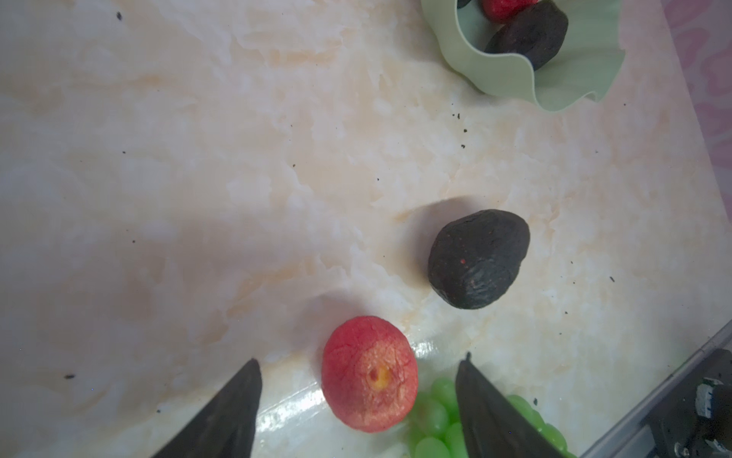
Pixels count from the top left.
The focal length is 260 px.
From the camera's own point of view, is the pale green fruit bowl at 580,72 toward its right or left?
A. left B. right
B.
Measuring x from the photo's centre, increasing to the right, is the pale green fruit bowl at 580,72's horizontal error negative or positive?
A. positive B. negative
A.
